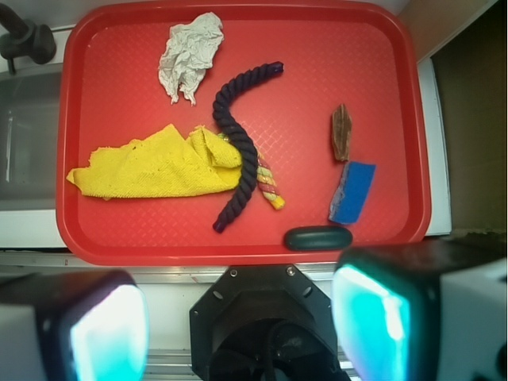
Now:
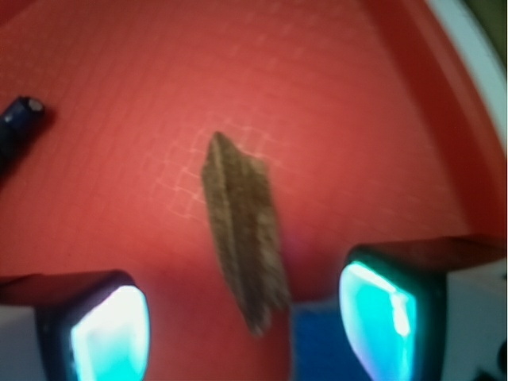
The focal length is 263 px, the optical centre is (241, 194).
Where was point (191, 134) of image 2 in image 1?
[330, 100]
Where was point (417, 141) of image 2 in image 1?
[401, 130]
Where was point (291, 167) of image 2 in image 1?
[359, 123]
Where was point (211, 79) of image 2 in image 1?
[342, 85]
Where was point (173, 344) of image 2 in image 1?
[301, 167]
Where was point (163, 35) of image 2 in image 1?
[330, 63]
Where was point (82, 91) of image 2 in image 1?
[294, 69]
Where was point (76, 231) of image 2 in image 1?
[278, 117]
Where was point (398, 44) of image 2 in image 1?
[405, 98]
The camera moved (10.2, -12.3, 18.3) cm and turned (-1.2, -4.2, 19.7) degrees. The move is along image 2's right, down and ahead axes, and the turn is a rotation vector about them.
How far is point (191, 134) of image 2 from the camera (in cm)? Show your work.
Same point in image 1: (330, 100)
Lens distortion: small
Corrected for the turn = (330, 100) rotated by (1.2, 4.2, -19.7) degrees = (313, 63)
Shift in x = 313 - 191 = 122 px
Pixels from centre = 313 - 241 = 72 px
Depth = (focal length * move right - pixels from centre * move ahead) / shift = (263 * 10.2 - 72 * 18.3) / 122 = (2682.6 - 1317.6) / 122 = 1365 / 122 = 11.2 cm
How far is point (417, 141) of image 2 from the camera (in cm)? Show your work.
Same point in image 1: (401, 130)
Lens distortion: too large to triangulate
Depth: about 10.2 cm
